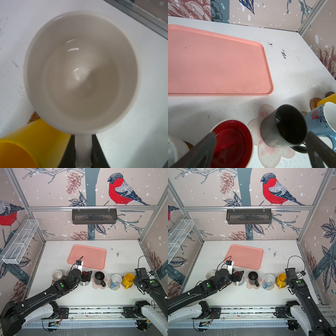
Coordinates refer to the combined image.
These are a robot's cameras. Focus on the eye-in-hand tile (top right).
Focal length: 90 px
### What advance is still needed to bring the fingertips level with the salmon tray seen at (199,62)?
The forward offset of the salmon tray seen at (199,62) from the gripper's fingertips along the tool axis is 25.0 cm.

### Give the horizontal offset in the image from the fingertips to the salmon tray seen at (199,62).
I need to move sideways to line up with the salmon tray seen at (199,62), and the move is 19.9 cm to the left.

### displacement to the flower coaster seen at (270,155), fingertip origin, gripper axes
Expressed in the hand's own frame, the displacement to the flower coaster seen at (270,155) is 2.9 cm to the right, 18.7 cm down and 8.0 cm forward.

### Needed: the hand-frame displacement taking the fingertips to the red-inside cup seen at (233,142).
I can touch the red-inside cup seen at (233,142) with my fingertips by moving 6.1 cm to the left, 13.6 cm down and 8.2 cm forward.

